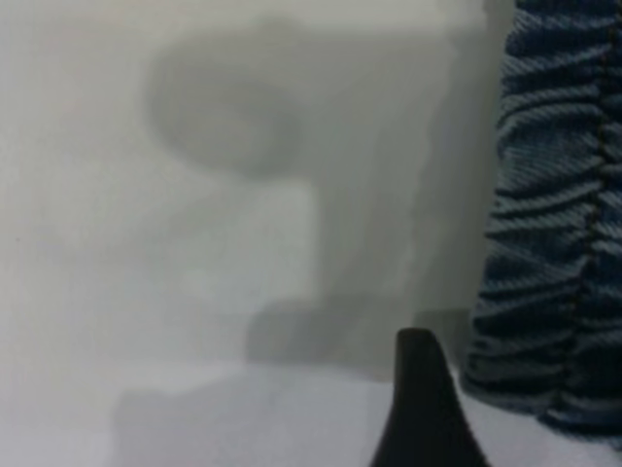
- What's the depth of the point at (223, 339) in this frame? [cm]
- Close to 13.0cm.
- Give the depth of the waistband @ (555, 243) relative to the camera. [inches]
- About 4.6in.
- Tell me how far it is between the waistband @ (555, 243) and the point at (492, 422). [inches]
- About 1.8in apart.
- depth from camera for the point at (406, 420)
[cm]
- 9.2cm or so.
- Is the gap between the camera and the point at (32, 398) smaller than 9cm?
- no
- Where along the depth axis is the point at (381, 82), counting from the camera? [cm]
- Maybe 11.9cm.
